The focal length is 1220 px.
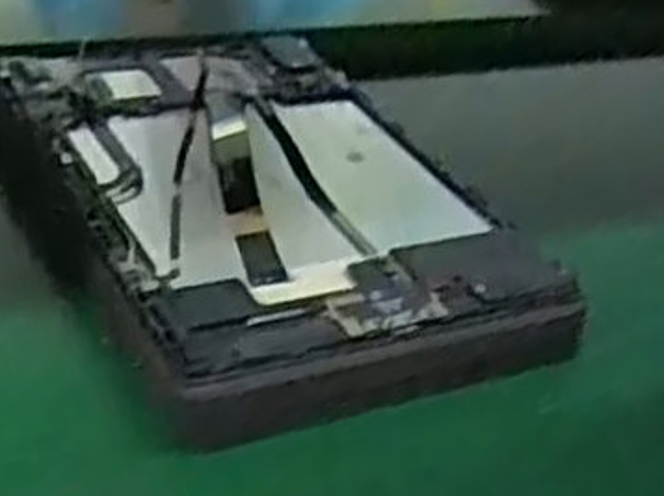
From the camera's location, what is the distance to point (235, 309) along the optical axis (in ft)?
1.315

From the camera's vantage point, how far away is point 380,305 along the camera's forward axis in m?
0.407

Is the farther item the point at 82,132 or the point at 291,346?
the point at 82,132

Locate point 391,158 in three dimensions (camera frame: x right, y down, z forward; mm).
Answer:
(25, -38, 520)

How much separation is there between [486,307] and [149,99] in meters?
0.202

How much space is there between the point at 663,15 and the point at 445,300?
504 millimetres

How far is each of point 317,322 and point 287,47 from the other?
0.771 ft

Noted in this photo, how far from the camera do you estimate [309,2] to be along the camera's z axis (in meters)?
1.288

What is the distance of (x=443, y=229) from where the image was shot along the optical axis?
0.481 meters

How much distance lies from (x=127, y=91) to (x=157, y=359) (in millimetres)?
191

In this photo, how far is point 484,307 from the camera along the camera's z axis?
40.6 centimetres

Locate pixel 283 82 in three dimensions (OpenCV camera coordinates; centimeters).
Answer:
(-2.2, -7.7, 57.5)

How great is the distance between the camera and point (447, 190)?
495mm

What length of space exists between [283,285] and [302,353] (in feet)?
0.123

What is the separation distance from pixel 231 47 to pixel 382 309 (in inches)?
9.12

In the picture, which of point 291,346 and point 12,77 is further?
point 12,77

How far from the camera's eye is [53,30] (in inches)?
52.10

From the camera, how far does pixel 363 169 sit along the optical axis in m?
0.518

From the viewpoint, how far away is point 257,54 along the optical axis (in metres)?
0.593

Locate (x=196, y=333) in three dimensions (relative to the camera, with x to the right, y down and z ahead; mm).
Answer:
(-43, 27, 389)
